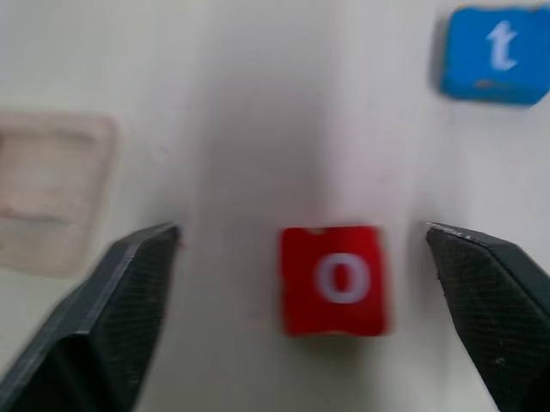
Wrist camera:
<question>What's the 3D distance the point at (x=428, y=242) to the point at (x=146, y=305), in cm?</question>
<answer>Around 8.2 centimeters, point to point.</answer>
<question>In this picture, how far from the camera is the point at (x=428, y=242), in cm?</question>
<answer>Somewhere near 10.4 centimeters.</answer>
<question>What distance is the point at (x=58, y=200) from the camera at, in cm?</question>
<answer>Roughly 12.3 centimeters.</answer>
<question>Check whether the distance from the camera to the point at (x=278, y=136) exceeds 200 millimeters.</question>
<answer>No</answer>
